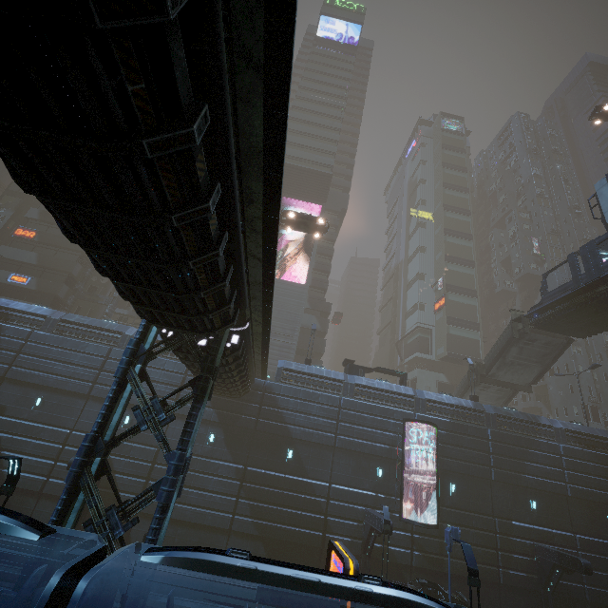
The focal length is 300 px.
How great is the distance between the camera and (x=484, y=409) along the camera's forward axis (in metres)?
25.6

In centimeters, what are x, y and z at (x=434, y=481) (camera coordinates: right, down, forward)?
(954, 1294, 2220)

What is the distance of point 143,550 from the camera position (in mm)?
8086

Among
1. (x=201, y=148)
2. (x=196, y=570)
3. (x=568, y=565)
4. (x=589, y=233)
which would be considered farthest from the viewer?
(x=589, y=233)

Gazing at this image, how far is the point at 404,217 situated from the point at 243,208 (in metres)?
69.8

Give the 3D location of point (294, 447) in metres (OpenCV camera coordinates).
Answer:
(-0.65, 10.40, 21.97)

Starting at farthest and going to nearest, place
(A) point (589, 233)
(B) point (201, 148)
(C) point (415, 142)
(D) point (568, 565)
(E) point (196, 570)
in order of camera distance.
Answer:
(C) point (415, 142), (A) point (589, 233), (D) point (568, 565), (E) point (196, 570), (B) point (201, 148)

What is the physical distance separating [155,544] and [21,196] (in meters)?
51.3

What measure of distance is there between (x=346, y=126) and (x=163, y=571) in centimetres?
6829

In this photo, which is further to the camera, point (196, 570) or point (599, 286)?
point (599, 286)

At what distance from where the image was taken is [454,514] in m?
21.3

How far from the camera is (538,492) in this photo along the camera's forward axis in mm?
22781

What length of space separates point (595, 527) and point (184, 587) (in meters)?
28.3

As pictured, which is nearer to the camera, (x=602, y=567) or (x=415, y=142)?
(x=602, y=567)

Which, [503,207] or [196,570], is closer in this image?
[196,570]

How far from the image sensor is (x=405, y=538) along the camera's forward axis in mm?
20297

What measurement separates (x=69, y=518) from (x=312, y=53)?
2963 inches

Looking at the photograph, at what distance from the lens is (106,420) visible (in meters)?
9.38

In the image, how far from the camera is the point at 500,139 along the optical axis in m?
76.6

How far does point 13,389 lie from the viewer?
21.3m

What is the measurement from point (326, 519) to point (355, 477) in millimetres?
3277

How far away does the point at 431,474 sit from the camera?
22375mm

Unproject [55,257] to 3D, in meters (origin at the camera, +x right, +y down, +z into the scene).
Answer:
(-29.34, -5.44, 35.91)
